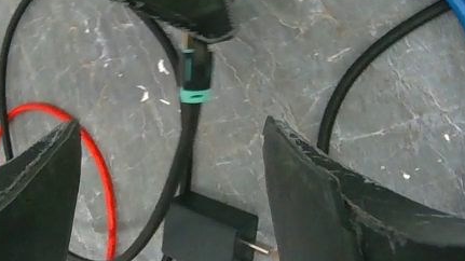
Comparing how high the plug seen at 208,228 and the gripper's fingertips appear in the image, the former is lower.
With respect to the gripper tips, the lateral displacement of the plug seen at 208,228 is 0.02 m to the right.
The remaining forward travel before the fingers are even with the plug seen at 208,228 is 0.02 m.
